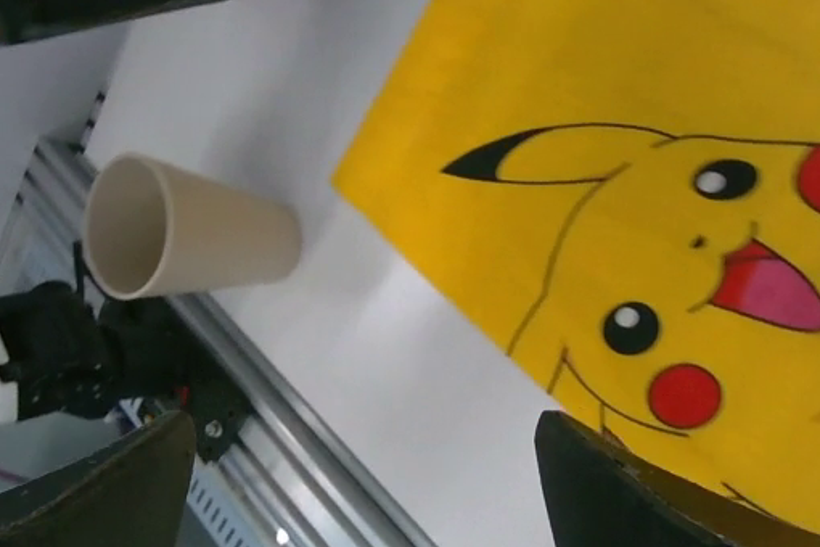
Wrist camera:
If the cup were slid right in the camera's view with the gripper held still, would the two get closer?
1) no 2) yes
2)
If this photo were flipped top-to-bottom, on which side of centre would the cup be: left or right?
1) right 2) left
2)
